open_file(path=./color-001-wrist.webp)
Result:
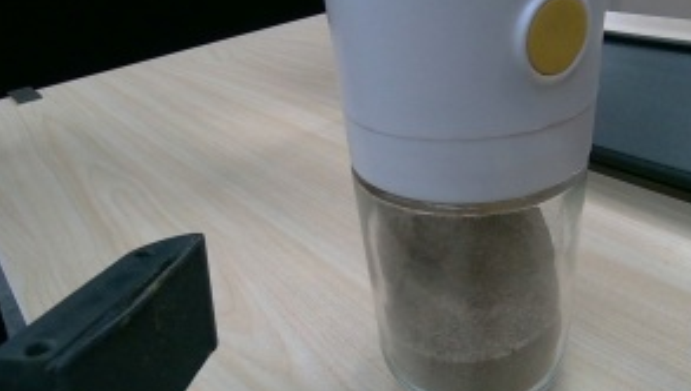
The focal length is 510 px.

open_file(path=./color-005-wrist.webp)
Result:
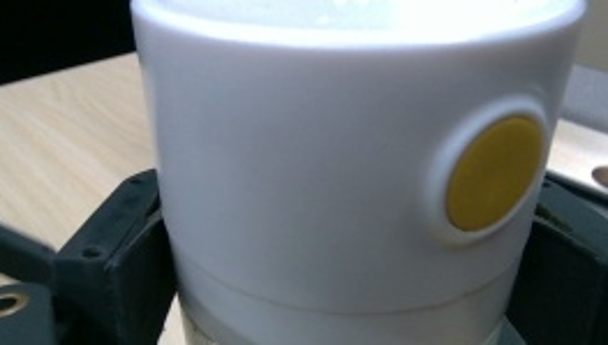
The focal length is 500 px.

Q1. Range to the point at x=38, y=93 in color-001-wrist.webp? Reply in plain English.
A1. Measured from the camera, the point at x=38, y=93 in color-001-wrist.webp is 18.9 inches away.

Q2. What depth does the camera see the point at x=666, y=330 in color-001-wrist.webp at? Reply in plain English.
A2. The point at x=666, y=330 in color-001-wrist.webp is at a depth of 6.4 inches.

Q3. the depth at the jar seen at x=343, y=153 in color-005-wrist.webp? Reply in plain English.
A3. As far as I can tell, the jar seen at x=343, y=153 in color-005-wrist.webp is 1.9 inches from the camera.

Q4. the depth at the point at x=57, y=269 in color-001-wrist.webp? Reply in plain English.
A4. The point at x=57, y=269 in color-001-wrist.webp is at a depth of 9.8 inches.

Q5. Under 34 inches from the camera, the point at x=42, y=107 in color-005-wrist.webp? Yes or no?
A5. yes

